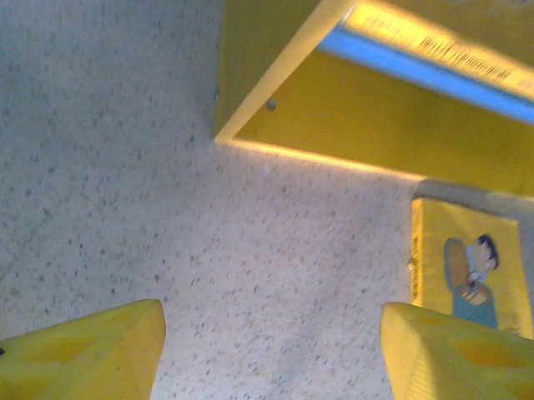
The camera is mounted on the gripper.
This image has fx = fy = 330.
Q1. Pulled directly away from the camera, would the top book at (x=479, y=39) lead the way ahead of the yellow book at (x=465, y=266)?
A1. No.

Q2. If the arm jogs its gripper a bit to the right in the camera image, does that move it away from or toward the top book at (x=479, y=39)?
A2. Toward.

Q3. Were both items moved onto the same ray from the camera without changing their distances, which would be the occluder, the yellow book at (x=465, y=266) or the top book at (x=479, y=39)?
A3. The top book.

